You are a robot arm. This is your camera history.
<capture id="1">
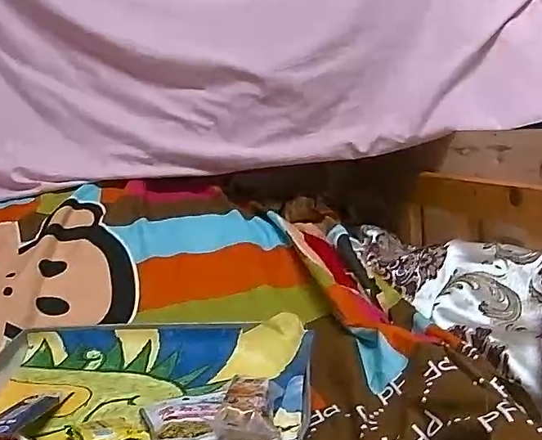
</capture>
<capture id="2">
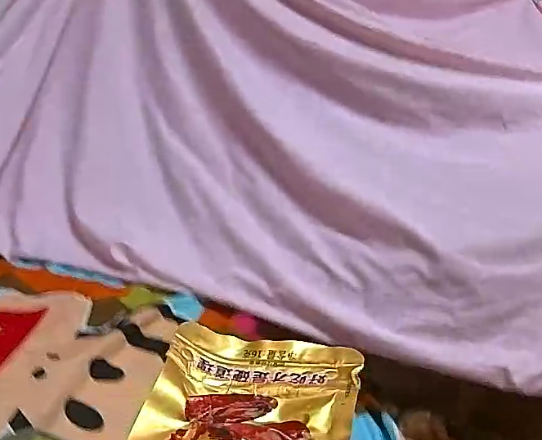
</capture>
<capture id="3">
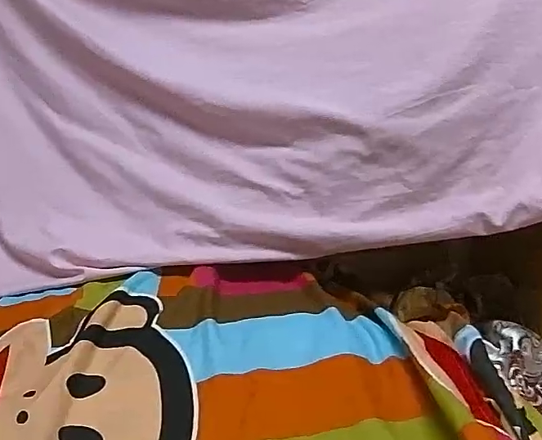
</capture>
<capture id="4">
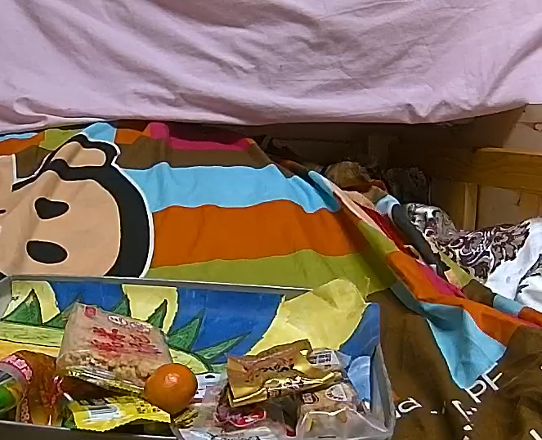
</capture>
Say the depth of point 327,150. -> 928 mm
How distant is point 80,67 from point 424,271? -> 585 mm
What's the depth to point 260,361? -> 381 mm
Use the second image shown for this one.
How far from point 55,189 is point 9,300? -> 311 mm
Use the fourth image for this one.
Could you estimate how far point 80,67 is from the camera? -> 866 mm
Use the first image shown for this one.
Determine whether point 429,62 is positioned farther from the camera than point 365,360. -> yes
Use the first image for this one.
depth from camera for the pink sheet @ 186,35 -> 978 mm
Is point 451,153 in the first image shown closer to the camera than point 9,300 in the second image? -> no
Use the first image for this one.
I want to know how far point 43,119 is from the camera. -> 1015 mm
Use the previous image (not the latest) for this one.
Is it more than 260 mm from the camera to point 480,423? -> yes
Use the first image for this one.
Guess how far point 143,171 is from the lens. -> 975 mm
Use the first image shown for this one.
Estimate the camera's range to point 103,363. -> 668 mm
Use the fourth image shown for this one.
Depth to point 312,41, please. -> 823 mm
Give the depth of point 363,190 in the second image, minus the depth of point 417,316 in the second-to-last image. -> 116 mm
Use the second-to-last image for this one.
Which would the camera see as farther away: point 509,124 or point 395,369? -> point 509,124
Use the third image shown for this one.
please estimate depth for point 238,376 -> 602 mm
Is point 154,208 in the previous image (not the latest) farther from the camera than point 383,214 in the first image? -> no
